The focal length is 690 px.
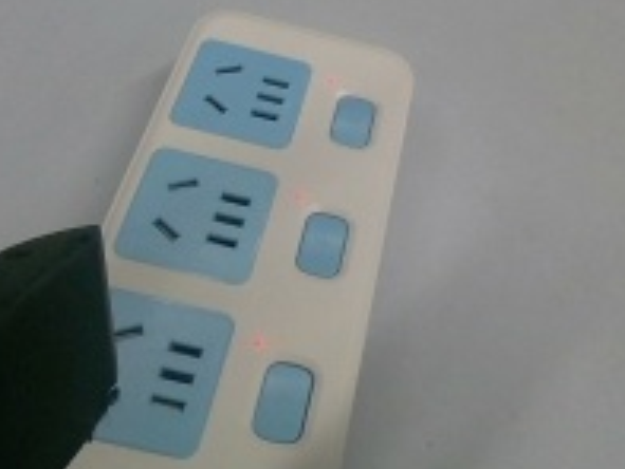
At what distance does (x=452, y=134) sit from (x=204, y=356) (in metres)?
0.122

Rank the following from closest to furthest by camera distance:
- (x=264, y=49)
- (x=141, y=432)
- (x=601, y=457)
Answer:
(x=141, y=432), (x=601, y=457), (x=264, y=49)

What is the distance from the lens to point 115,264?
17.8 cm

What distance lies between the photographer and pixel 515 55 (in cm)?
26.0

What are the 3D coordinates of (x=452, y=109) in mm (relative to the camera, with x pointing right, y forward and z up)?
(51, 245, 46)

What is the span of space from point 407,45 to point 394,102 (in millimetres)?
57

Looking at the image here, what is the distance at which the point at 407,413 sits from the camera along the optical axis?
195 millimetres

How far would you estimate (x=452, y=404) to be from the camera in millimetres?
197

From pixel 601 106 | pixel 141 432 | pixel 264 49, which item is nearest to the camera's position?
pixel 141 432

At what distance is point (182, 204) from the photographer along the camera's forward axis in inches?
7.32

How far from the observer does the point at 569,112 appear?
0.819 ft

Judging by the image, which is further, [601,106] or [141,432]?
[601,106]

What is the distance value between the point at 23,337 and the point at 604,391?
17.7 centimetres

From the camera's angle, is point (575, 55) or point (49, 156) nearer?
point (49, 156)

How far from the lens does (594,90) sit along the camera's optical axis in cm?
25.6

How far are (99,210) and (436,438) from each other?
0.390 feet

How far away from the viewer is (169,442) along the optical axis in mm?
160

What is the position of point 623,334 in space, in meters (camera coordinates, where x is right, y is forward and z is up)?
(0.099, 0.210, -0.032)

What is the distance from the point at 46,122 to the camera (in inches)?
8.91

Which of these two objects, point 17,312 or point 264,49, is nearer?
point 17,312

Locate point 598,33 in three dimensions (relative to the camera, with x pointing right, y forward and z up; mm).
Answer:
(118, 270, 83)

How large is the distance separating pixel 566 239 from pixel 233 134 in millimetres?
115
